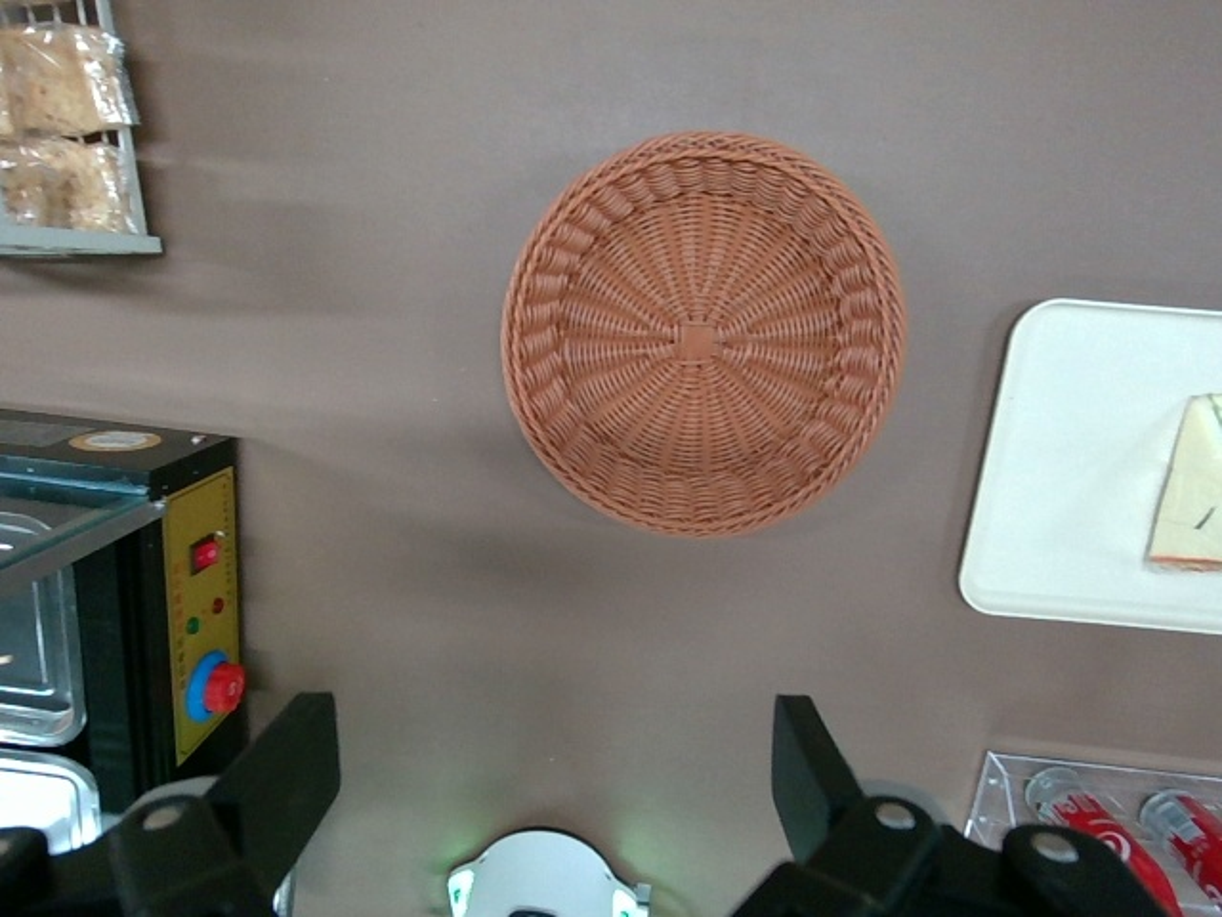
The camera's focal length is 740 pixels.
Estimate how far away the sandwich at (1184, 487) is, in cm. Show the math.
Actual size ≈ 13.7 cm
Edge pixels: (1184, 409), (1184, 568)
Size in pixels = 568 - 409 = 159 px
Depth = focal length · actual size / size in pixels = 740 · 13.7 / 159 = 63.8 cm
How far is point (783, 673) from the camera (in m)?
0.669
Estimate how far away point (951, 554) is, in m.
0.631
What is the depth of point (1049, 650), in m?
0.649
